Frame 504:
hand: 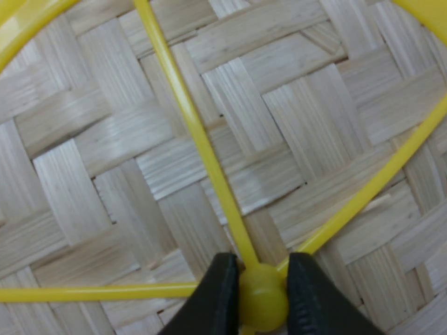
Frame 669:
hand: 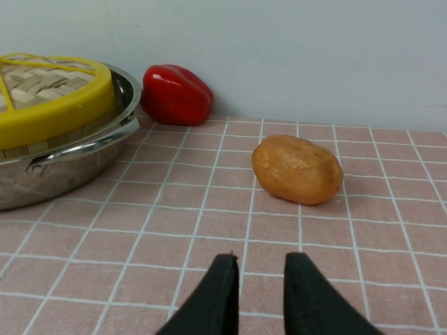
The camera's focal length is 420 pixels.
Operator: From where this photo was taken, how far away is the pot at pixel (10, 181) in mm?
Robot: 347 millimeters
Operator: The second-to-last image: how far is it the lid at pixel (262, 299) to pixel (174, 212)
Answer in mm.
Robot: 37 millimeters
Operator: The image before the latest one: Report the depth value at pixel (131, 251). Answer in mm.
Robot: 125 millimeters
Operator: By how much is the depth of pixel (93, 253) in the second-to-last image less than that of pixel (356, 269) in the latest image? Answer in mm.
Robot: 194 millimeters
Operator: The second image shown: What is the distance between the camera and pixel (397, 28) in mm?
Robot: 455 millimeters
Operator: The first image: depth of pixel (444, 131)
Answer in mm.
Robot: 131 millimeters
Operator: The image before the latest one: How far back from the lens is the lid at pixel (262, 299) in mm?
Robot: 106 millimeters
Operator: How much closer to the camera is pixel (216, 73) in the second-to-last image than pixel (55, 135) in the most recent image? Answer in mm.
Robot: 239 millimeters
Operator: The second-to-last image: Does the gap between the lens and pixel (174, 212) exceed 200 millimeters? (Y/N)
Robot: N
